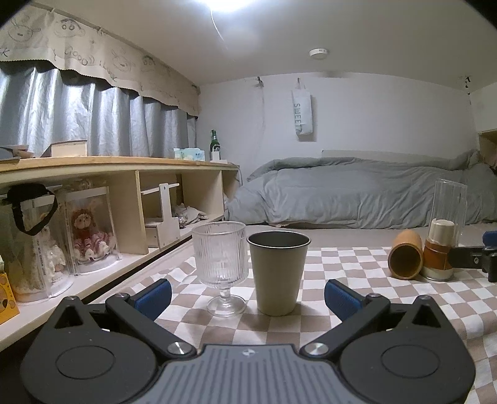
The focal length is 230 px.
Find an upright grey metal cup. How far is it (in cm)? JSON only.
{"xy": [279, 273], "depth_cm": 28.2}
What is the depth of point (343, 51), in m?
0.977
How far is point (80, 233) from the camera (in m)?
0.531
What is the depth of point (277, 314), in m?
0.303
